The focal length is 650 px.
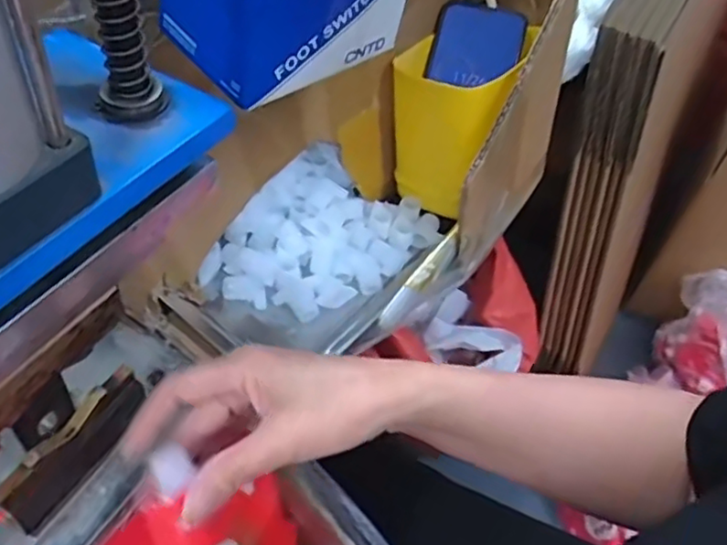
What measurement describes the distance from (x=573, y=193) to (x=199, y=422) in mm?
719

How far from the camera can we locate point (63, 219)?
247 millimetres

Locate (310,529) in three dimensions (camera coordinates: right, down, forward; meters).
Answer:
(-0.046, 0.217, 0.568)

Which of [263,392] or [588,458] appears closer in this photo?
[263,392]

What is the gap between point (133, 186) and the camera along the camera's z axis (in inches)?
10.73

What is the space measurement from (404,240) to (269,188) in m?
0.123

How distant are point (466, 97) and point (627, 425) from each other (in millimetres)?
263

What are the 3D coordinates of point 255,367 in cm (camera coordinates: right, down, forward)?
(-5.7, 4.9, 34.0)

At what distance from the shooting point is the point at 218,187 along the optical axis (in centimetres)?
47.6

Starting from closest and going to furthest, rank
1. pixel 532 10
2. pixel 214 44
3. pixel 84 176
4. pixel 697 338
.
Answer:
pixel 84 176, pixel 214 44, pixel 532 10, pixel 697 338

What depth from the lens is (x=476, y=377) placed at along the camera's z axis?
36.4cm

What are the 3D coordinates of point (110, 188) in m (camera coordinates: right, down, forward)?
(-0.106, -0.035, 0.265)

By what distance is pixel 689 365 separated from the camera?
122.3 centimetres

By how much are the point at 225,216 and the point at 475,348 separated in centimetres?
61.6

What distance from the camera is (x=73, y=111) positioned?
11.61 inches

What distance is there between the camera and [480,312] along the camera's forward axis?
107.2cm

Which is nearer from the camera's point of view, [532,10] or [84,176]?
[84,176]

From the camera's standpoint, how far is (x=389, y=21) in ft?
1.216

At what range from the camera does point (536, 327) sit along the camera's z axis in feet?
3.575

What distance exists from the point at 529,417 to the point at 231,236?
27.8 centimetres

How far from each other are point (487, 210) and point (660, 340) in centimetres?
97.5

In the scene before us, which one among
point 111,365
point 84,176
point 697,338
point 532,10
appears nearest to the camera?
point 84,176

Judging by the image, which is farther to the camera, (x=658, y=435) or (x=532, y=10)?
(x=532, y=10)
